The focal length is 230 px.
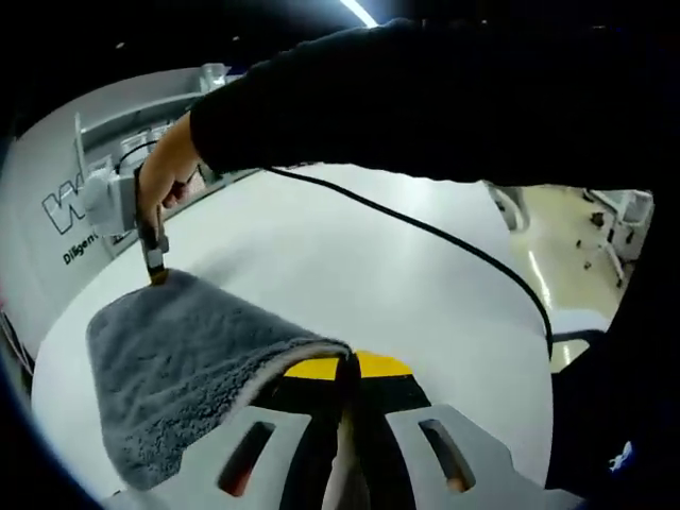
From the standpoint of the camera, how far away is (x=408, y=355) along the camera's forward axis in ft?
0.43

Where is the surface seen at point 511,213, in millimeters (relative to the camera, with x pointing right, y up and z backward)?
(700, 174, -740)

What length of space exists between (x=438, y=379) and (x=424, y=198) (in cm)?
30.4

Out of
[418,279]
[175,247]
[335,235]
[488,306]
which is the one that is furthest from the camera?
[175,247]

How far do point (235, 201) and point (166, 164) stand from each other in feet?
1.80

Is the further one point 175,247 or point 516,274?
point 175,247

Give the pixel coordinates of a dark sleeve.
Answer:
(404,101)

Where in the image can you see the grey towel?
(181,356)

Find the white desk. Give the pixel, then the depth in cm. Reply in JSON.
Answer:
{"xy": [352, 267], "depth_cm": 22.7}

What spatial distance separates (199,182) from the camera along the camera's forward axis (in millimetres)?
2003

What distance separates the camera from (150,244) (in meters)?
0.19

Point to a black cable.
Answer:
(426,228)

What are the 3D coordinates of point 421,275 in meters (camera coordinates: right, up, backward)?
(0.069, -0.019, -0.194)

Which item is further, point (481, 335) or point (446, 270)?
point (446, 270)

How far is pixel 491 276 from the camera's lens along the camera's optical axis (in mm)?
169

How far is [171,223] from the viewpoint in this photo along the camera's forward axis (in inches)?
28.14

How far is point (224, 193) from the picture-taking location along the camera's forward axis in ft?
2.96

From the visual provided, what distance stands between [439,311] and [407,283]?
4.3 centimetres

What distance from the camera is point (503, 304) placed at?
0.14 m

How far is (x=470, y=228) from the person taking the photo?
0.24 meters

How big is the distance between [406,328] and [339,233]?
17.7cm
